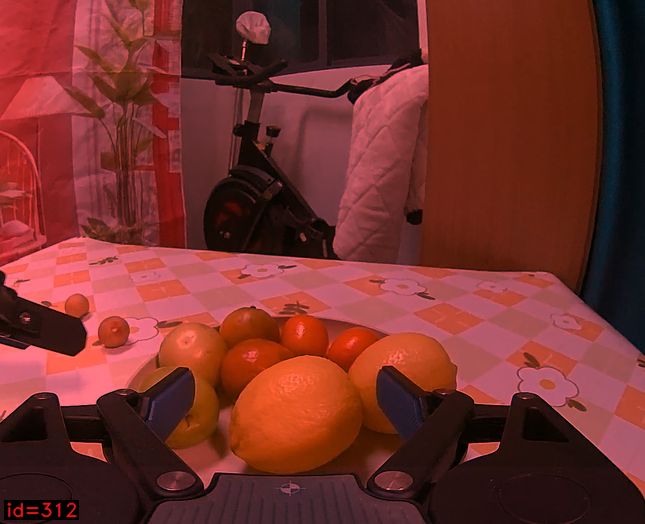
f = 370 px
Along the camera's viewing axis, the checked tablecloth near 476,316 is 358 mm out.
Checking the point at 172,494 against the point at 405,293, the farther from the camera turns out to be the point at 405,293.
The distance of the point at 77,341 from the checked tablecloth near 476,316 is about 350 mm.
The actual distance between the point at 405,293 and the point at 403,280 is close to 46 mm.
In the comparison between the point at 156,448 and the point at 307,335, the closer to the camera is the point at 156,448.
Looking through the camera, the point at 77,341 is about 143 mm away.
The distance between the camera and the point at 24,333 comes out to 115 mm.
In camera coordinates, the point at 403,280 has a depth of 457 mm.
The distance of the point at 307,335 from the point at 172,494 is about 201 mm.
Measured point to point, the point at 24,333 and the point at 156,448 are 106 mm apart.
